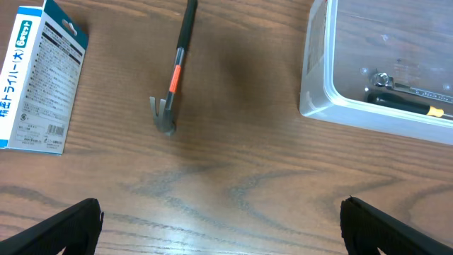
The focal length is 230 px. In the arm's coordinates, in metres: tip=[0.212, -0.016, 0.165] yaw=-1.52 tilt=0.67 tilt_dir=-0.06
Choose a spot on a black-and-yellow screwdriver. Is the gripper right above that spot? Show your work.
Black-and-yellow screwdriver: pixel (384, 99)
Where the gripper would land: (213, 187)
Gap right in the image ≈ 0.221 m
Gap up in the image ≈ 0.114 m
Image right, in the arm's axes = (cos(yaw), sin(yaw)) = (cos(-1.52), sin(-1.52)) = (0.051, -0.999)
Image up, in the arm's axes = (-sin(yaw), cos(yaw)) = (0.999, 0.051)
Move = gap right × image right + gap up × image up = 0.221 × (0.051, -0.999) + 0.114 × (0.999, 0.051) = (0.125, -0.215) m
New position = tip + move = (0.212, -0.016) + (0.125, -0.215) = (0.337, -0.231) m
Length of the move = √(0.125² + (-0.215)²) = 0.249 m
Lined up (within 0.02 m)? 0.249 ≥ 0.02, so no
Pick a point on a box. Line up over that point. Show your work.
Box: pixel (41, 69)
Where the gripper would land: (213, 187)
Gap right in the image ≈ -0.170 m
Gap up in the image ≈ 0.111 m
Image right, in the arm's axes = (cos(yaw), sin(yaw)) = (cos(-1.52), sin(-1.52)) = (0.051, -0.999)
Image up, in the arm's axes = (-sin(yaw), cos(yaw)) = (0.999, 0.051)
Move = gap right × image right + gap up × image up = -0.170 × (0.051, -0.999) + 0.111 × (0.999, 0.051) = (0.102, 0.175) m
New position = tip + move = (0.212, -0.016) + (0.102, 0.175) = (0.314, 0.159) m
Length of the move = √(0.102² + 0.175²) = 0.203 m
Lined up before the move (within 0.02 m)? 0.203 ≥ 0.02, so no
